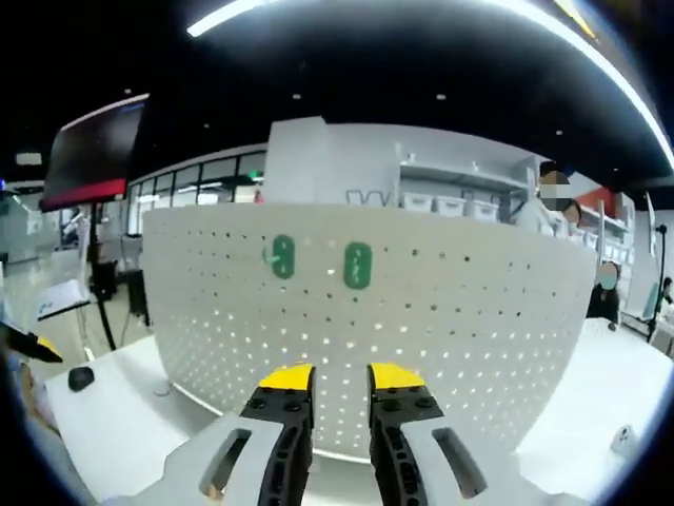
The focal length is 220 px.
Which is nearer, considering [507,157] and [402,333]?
[402,333]

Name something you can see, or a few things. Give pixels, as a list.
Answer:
- dark screen [95, 153]

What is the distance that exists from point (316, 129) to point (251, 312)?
9.611ft

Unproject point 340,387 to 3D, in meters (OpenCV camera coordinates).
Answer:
(-0.001, 0.149, 0.233)

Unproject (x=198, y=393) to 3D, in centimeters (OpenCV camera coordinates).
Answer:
(-27.5, 25.6, 30.9)

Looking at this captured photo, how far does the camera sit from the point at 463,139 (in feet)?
7.464

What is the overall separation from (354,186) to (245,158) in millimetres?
2236

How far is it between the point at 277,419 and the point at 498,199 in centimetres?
310.2

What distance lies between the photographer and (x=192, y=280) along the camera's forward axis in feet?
0.865

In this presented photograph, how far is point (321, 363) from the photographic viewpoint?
0.234 metres

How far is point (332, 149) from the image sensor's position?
2.695m

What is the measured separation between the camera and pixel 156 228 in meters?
0.275

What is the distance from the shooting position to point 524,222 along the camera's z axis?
2.040m

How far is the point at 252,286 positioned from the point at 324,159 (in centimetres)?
276.7

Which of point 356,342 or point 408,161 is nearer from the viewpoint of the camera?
point 356,342

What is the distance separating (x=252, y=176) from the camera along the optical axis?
3484 millimetres

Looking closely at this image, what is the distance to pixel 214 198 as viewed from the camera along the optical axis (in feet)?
12.160

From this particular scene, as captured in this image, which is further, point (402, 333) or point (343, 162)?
point (343, 162)
